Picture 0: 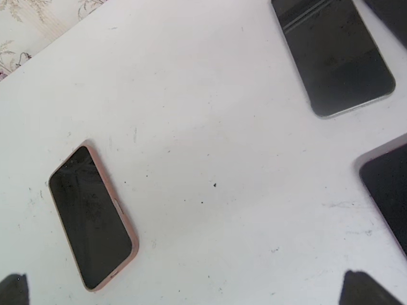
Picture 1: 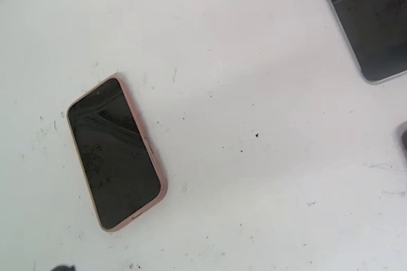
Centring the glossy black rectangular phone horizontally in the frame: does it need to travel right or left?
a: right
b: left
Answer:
a
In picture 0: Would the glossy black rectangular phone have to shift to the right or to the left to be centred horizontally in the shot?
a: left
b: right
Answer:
b
